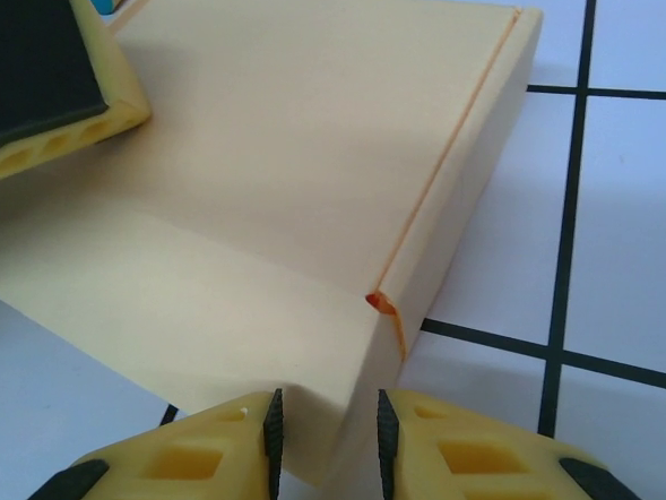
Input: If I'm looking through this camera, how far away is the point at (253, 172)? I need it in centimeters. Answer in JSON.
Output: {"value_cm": 12.0}
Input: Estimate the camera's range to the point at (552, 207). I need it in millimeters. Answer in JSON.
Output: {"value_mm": 142}
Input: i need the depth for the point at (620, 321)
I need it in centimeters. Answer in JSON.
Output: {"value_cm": 12.1}
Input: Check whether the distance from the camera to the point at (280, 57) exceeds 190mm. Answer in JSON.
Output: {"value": false}
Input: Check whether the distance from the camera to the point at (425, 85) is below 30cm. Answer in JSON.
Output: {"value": true}
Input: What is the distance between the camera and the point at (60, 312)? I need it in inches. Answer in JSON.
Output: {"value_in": 4.6}
